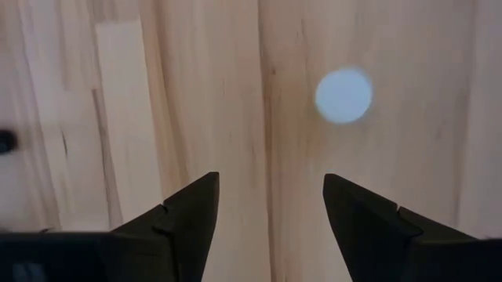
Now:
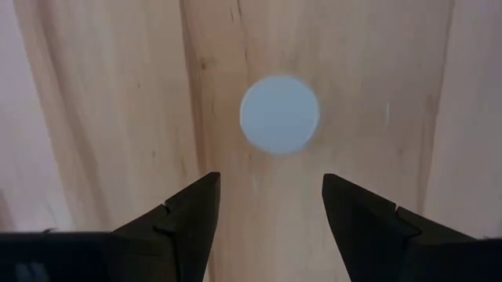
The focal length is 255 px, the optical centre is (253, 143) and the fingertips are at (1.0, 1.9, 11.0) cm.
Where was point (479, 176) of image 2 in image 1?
out of view
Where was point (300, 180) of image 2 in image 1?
[349, 164]
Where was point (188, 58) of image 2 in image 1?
[262, 66]
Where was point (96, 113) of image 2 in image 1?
[191, 110]
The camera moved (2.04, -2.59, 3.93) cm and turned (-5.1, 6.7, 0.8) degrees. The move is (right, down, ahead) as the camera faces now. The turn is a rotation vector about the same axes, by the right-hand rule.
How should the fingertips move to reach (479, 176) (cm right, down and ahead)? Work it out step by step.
In image 1: out of view, so can't triangulate
Estimated depth ~ 14.9 cm
Right of the camera ~ 13.4 cm
Down from the camera ~ 2.0 cm
From the fingertips = (right, down, depth) - fingertips = (13.4, 2.0, 14.9) - (1.0, 1.9, 11.0) = (12.4, 0.1, 3.9) cm
Between the fingers? no
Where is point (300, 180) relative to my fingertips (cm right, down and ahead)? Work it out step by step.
In image 1: (349, 164)
Lens distortion: small
Corrected for the turn = (349, 164) rotated by (5.1, -6.7, -0.8) degrees = (316, 140)
Parallax in y = 140 - 180 = -40 px
Pixels from centre = 140 - 143 = -3 px
Depth = (focal length * move down - pixels from centre * move ahead) / parallax = (255 * (-2.59) - (-3) * 3.93) / (-40) = (-660.45 - (-11.79)) / (-40) = -648.66 / (-40) = 16.2 cm
Right of the camera = (x - centre x) * depth / focal length = (300 - 253) * 16.2 / 255 = 3.0 cm
Down from the camera = (y - centre y) * depth / focal length = (180 - 143) * 16.2 / 255 = 2.4 cm
From the fingertips = (right, down, depth) - fingertips = (3.0, 2.4, 16.2) - (1.0, 1.9, 11.0) = (2.0, 0.5, 5.2) cm
Between the fingers? no
